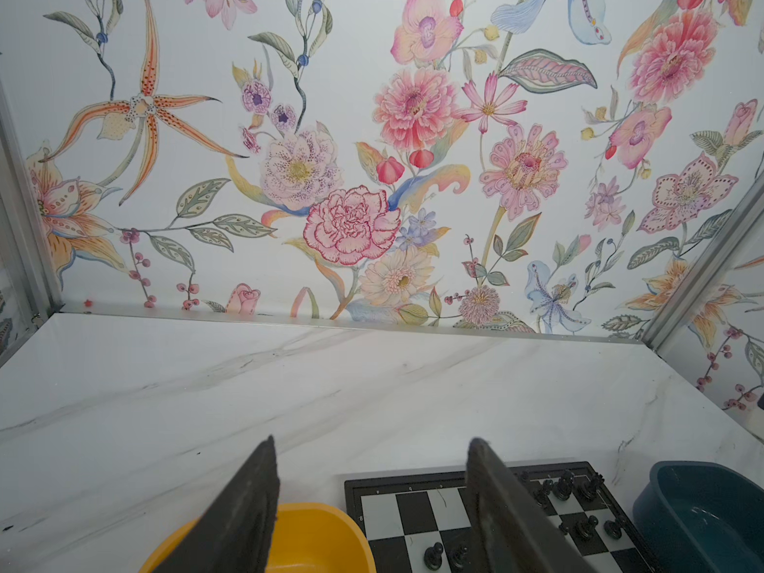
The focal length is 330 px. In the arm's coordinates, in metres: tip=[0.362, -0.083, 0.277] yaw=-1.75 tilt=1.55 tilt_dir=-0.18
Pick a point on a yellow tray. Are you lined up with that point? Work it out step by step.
Yellow tray: at (317, 543)
Where the gripper would land if lowered straight down: below the image
Offset right in the image: about 0.004 m
Offset up in the image: about 0.088 m
Image right, in the arm's axes = (cos(yaw), sin(yaw)) = (cos(-1.75), sin(-1.75)) = (-0.178, -0.984)
Image up, in the arm's axes = (-sin(yaw), cos(yaw)) = (0.984, -0.178)
Move = offset right * image right + offset up * image up = 0.004 * (-0.178, -0.984) + 0.088 * (0.984, -0.178) = (0.086, -0.020) m
Goal = tip + move = (0.362, -0.083) + (0.086, -0.020) = (0.448, -0.103) m
Length of the move = sqrt(0.086^2 + (-0.020)^2) = 0.088 m
Lined up (within 0.02 m)? 0.088 >= 0.02, so no
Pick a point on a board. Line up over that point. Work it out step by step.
Board: at (408, 510)
Where the gripper would land if lowered straight down: below the image
Offset right in the image: about 0.092 m
Offset up in the image: about 0.125 m
Image right, in the arm's axes = (cos(yaw), sin(yaw)) = (cos(-1.75), sin(-1.75)) = (-0.178, -0.984)
Image up, in the arm's axes = (-sin(yaw), cos(yaw)) = (0.984, -0.178)
Move = offset right * image right + offset up * image up = 0.092 * (-0.178, -0.984) + 0.125 * (0.984, -0.178) = (0.107, -0.113) m
Goal = tip + move = (0.362, -0.083) + (0.107, -0.113) = (0.469, -0.196) m
Length of the move = sqrt(0.107^2 + (-0.113)^2) = 0.156 m
Lined up before moving (within 0.02 m)? 0.156 >= 0.02, so no
